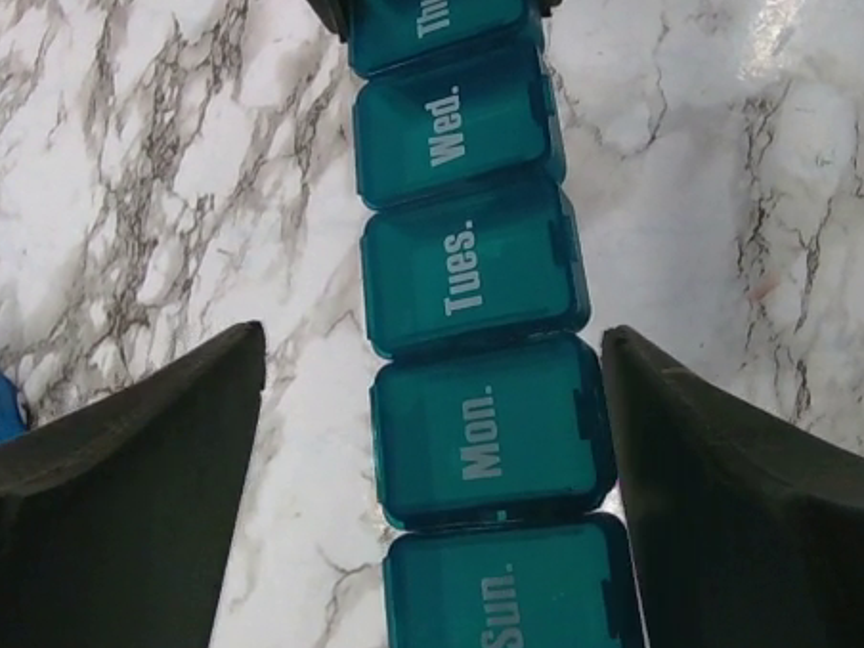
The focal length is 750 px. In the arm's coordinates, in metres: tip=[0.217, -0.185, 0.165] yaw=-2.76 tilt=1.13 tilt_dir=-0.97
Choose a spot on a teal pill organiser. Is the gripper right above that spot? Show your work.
Teal pill organiser: pixel (511, 612)
Where the gripper would land: (431, 344)
Gap right in the picture: about 0.024 m
Gap up in the picture: about -0.042 m
Picture right, in the arm's axes = (cos(yaw), sin(yaw)) = (cos(-2.76), sin(-2.76)) = (-0.928, -0.372)
Picture up, in the arm's axes = (-sin(yaw), cos(yaw)) = (0.372, -0.928)
Move = gap right * picture right + gap up * picture up = 0.024 * (-0.928, -0.372) + (-0.042) * (0.372, -0.928) = (-0.038, 0.030) m
Target = tip + move = (0.217, -0.185) + (-0.038, 0.030) = (0.179, -0.155) m
Distance to move = sqrt((-0.038)^2 + 0.030^2) = 0.048 m
Lined up (within 0.02 m)? 0.048 >= 0.02, so no
